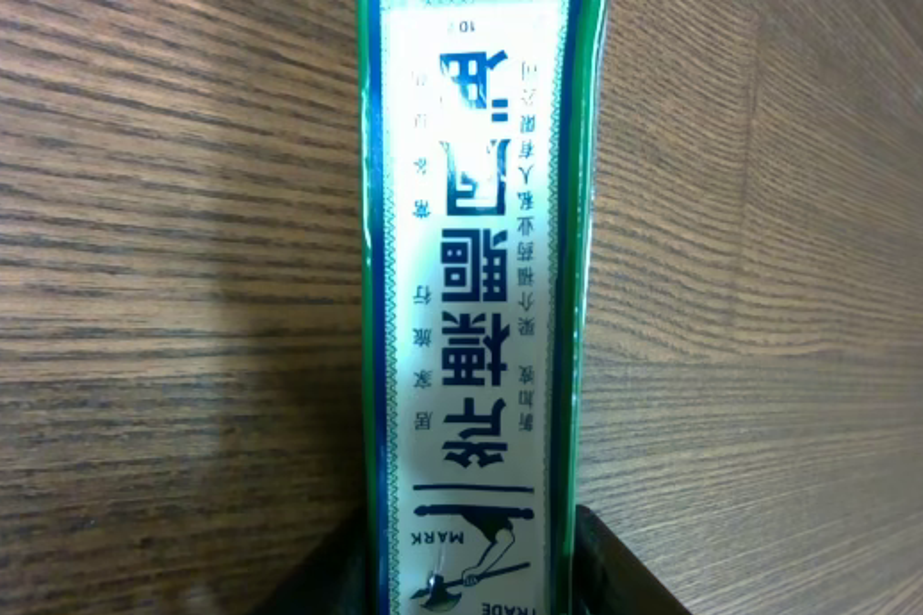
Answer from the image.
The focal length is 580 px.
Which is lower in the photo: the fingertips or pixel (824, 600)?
pixel (824, 600)

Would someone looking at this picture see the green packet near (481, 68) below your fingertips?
no

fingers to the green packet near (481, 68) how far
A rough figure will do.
about 0.07 meters

